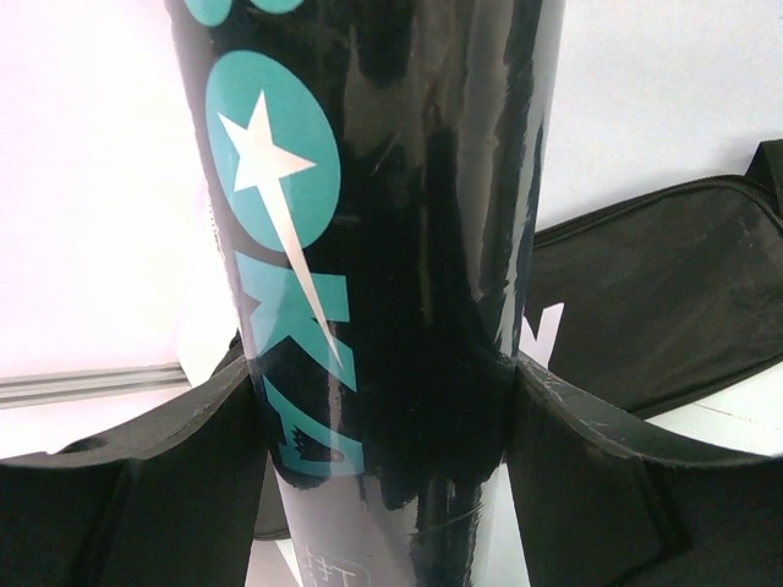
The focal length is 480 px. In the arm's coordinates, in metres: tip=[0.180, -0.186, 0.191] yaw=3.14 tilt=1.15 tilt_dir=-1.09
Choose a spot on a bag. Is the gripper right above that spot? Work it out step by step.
Bag: at (658, 284)
Spot straight below the gripper: (610, 340)
Gap right in the picture ≈ 0.027 m
Gap up in the picture ≈ 0.029 m
Picture right, in the arm's axes = (cos(yaw), sin(yaw)) = (cos(3.14), sin(3.14)) = (-1.000, 0.002)
Picture up, in the arm's axes = (-sin(yaw), cos(yaw)) = (-0.002, -1.000)
Move = gap right × picture right + gap up × picture up = 0.027 × (-1.000, 0.002) + 0.029 × (-0.002, -1.000) = (-0.027, -0.029) m
New position = tip + move = (0.180, -0.186) + (-0.027, -0.029) = (0.153, -0.215) m
Distance to move = √((-0.027)² + (-0.029)²) = 0.040 m
Lined up (within 0.02 m)? 0.040 ≥ 0.02, so no
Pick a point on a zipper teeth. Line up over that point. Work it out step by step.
Zipper teeth: at (754, 190)
Spot straight below the gripper: (610, 340)
Gap right in the picture ≈ 0.069 m
Gap up in the picture ≈ 0.069 m
Picture right, in the arm's axes = (cos(yaw), sin(yaw)) = (cos(3.14), sin(3.14)) = (-1.000, 0.002)
Picture up, in the arm's axes = (-sin(yaw), cos(yaw)) = (-0.002, -1.000)
Move = gap right × picture right + gap up × picture up = 0.069 × (-1.000, 0.002) + 0.069 × (-0.002, -1.000) = (-0.069, -0.069) m
New position = tip + move = (0.180, -0.186) + (-0.069, -0.069) = (0.111, -0.255) m
Distance to move = √((-0.069)² + (-0.069)²) = 0.098 m
Lined up to begin with (within 0.02 m)? 0.098 ≥ 0.02, so no
